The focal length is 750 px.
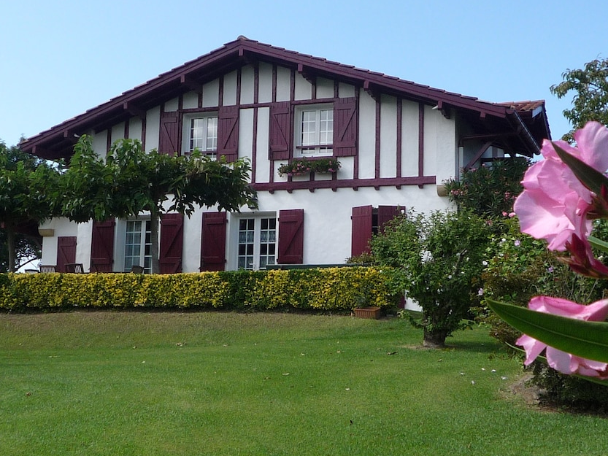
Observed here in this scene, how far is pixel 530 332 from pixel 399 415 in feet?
18.8

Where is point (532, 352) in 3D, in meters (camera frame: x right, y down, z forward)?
(0.26, 0.14, 0.89)

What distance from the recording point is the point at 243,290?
1462 cm

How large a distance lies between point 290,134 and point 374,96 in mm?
2075

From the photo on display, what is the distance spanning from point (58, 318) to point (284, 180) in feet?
19.2

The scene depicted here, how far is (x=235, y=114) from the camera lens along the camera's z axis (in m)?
17.7

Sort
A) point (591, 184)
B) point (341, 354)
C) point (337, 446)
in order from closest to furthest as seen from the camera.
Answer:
point (591, 184)
point (337, 446)
point (341, 354)

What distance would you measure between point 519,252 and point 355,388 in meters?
2.15

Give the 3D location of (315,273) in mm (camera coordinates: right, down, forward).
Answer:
(217, 879, 14387)

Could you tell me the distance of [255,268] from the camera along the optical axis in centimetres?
1740

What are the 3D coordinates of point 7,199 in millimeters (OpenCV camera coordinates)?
(-6717, -644, 16585)

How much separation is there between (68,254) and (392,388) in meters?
13.2

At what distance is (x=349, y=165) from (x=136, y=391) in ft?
34.0

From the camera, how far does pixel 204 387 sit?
754 centimetres

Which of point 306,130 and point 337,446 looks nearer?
point 337,446

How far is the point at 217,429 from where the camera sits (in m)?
5.90

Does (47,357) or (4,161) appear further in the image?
(4,161)

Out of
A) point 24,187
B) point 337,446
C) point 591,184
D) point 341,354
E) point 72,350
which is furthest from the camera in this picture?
point 24,187

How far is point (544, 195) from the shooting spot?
0.90 metres

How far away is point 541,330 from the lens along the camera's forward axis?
836 mm

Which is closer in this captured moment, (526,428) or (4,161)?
(526,428)

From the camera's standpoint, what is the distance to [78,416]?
6.20 meters

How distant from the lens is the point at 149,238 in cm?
1833
